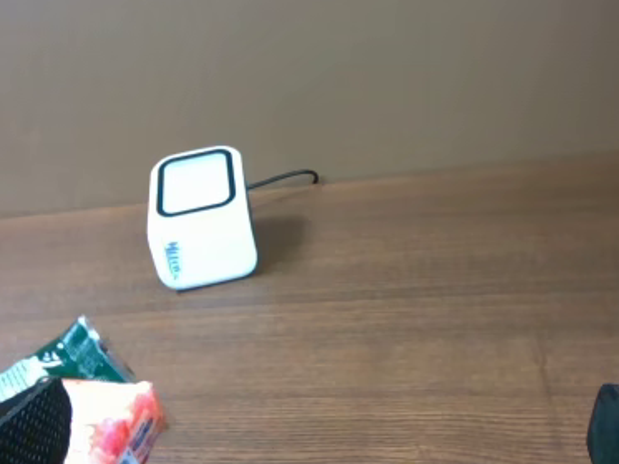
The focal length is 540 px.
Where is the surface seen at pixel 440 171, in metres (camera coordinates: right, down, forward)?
(0.150, -0.070, 0.608)

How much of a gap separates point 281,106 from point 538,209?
29.1 centimetres

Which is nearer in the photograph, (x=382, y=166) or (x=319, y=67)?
(x=319, y=67)

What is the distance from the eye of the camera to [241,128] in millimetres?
616

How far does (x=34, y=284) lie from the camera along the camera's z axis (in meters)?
0.55

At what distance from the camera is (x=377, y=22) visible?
1.767ft

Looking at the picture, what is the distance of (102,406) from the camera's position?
8.33 inches

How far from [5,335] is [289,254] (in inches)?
10.00

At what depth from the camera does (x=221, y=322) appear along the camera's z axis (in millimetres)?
432

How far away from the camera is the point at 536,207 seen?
500 millimetres

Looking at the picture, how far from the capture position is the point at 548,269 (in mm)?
415

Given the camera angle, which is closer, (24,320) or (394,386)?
(394,386)

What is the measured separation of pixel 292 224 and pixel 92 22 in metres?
0.31

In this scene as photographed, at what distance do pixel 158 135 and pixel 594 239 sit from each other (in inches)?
18.64

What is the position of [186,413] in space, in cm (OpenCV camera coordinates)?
(-7.9, 11.7, 35.4)

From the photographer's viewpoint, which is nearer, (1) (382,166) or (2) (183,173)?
(2) (183,173)

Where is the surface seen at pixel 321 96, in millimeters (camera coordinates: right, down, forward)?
(13, -149, 586)

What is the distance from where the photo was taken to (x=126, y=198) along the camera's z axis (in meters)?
0.68

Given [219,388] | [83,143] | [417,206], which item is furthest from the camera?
[83,143]

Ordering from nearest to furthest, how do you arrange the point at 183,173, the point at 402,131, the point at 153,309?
the point at 153,309 → the point at 183,173 → the point at 402,131

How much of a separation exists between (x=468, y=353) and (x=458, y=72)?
1.060 feet

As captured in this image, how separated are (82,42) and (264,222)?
0.28 meters

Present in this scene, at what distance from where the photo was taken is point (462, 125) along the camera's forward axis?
0.58m
